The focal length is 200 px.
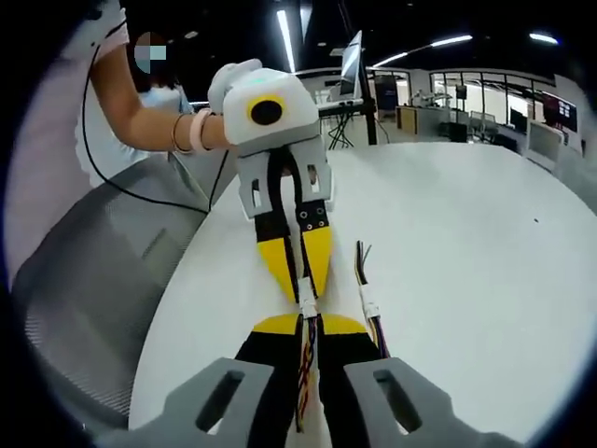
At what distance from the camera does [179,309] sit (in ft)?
0.59

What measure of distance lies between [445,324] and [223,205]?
0.41m

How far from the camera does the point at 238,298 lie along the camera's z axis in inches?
7.33

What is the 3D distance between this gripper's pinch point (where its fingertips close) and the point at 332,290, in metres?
0.05

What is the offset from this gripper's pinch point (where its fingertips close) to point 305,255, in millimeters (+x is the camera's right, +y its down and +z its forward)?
(-10, -35, 15)

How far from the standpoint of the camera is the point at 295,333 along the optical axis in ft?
0.29

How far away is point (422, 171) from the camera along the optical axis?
1.189 feet

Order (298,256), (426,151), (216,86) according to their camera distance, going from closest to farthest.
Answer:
(216,86), (298,256), (426,151)

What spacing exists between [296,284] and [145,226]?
0.26m

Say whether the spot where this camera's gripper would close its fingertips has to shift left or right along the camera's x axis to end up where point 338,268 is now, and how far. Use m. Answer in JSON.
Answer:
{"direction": "right", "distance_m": 0.024}

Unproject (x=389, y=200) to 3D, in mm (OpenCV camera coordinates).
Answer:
(134, -43, 288)

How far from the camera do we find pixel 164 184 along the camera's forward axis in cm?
29.5

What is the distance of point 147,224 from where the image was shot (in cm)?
24.1

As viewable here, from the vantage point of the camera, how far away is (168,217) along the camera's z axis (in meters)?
0.28

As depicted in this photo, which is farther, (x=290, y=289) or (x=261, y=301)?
(x=261, y=301)

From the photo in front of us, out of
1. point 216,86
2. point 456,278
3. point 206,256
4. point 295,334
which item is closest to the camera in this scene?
point 295,334

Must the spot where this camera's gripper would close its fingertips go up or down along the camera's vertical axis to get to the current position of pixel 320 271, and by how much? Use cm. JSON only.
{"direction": "up", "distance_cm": 2.5}

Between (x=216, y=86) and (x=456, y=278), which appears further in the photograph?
(x=456, y=278)

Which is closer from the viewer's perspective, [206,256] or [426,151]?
[206,256]

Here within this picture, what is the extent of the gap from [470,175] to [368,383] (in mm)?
480

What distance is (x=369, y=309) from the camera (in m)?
0.15

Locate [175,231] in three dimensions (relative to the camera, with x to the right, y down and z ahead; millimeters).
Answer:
(-222, 6, 290)

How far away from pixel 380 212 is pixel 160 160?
413mm

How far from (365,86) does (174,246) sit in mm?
749

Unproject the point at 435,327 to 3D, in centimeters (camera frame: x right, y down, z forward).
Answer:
(10.7, 8.1, 12.0)

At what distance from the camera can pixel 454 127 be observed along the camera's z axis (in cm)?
317.5

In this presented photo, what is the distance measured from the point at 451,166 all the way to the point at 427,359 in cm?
45.8
